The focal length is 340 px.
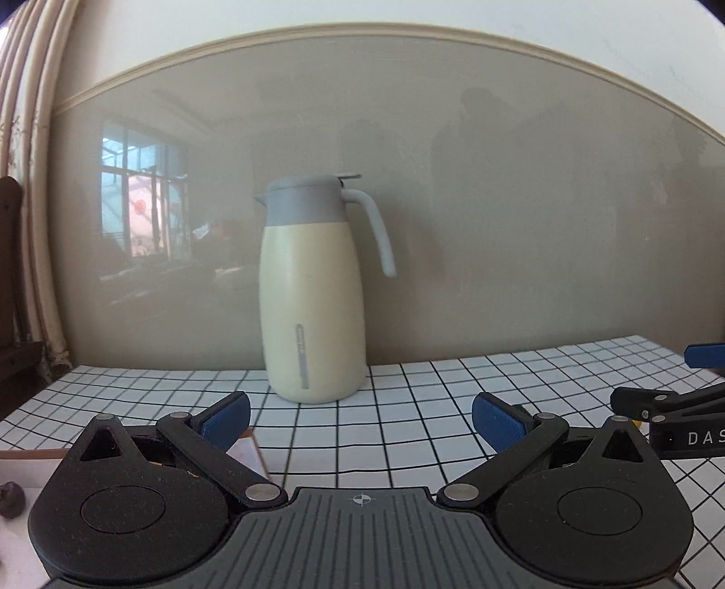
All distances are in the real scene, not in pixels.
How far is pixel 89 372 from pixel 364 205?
559 millimetres

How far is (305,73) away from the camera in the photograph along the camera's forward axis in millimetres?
434

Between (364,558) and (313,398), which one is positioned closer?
(364,558)

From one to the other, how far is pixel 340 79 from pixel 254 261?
1.056 ft

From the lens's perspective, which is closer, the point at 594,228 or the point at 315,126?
the point at 315,126

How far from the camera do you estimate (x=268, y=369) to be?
42.3 cm

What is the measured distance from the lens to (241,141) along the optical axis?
0.457 metres

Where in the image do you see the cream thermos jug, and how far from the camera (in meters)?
(313, 294), 0.375 meters

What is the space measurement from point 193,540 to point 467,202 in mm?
533

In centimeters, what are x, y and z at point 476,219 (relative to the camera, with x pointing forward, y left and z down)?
(50.0, -17.9, -14.8)

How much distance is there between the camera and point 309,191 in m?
0.359

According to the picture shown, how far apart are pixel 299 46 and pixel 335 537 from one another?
24.00 inches

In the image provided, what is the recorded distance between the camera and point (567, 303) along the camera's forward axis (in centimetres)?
53.9

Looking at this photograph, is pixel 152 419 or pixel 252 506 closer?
pixel 252 506

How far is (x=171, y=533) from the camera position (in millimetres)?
43

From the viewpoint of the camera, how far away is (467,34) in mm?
421

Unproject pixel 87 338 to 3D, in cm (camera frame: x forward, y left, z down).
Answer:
(51.4, 55.0, 5.0)

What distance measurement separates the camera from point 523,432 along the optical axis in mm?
96
